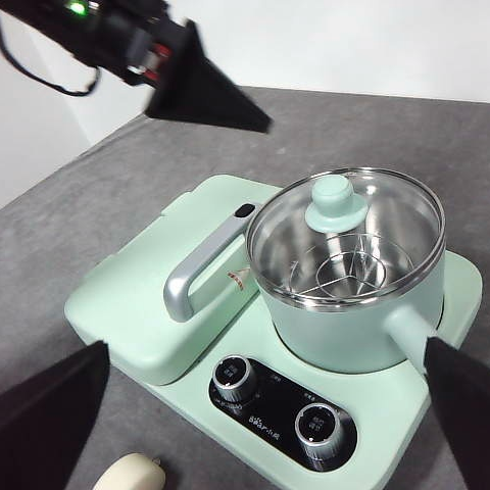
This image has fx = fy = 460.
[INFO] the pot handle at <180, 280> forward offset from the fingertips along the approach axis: 259 millimetres
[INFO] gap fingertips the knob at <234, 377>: 265 millimetres
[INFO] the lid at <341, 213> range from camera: 342 millimetres
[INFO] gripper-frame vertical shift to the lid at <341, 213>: 31 millimetres down
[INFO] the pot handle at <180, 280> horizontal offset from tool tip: 76 millimetres left
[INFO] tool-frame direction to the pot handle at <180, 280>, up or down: down
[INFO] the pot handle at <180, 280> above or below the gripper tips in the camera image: above
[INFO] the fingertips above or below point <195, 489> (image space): above
